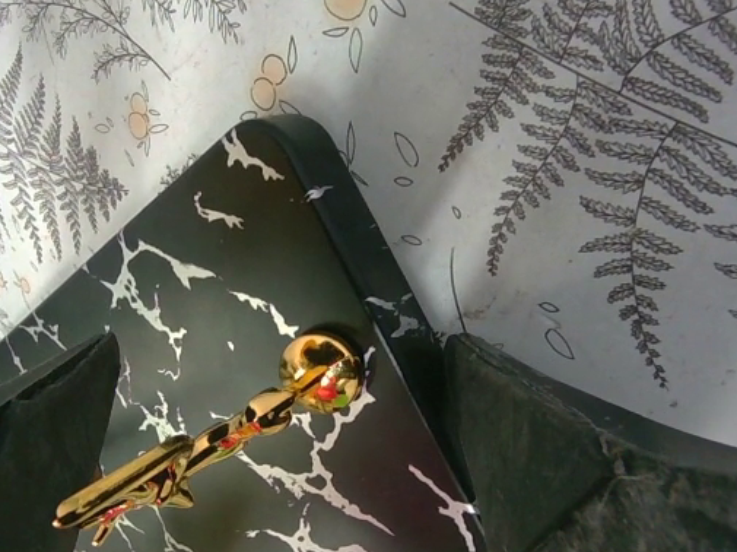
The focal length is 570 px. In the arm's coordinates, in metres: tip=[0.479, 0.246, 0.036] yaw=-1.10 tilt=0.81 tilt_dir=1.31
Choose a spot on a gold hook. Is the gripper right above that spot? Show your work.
Gold hook: pixel (320, 368)
Where the gripper would land: (296, 335)
Offset right in the image: about 0.009 m
Offset up in the image: about -0.006 m
Image right, in the arm's axes = (cos(yaw), sin(yaw)) = (cos(-1.10), sin(-1.10)) = (0.454, -0.891)
Image up, in the arm's axes = (-sin(yaw), cos(yaw)) = (0.891, 0.454)
Move = offset right * image right + offset up * image up = 0.009 * (0.454, -0.891) + (-0.006) * (0.891, 0.454) = (-0.001, -0.011) m
Goal = tip + move = (0.479, 0.246) + (-0.001, -0.011) = (0.478, 0.235) m
Distance to move = sqrt((-0.001)^2 + (-0.011)^2) = 0.011 m
Lined up (within 0.02 m)? 0.011 < 0.02, so yes
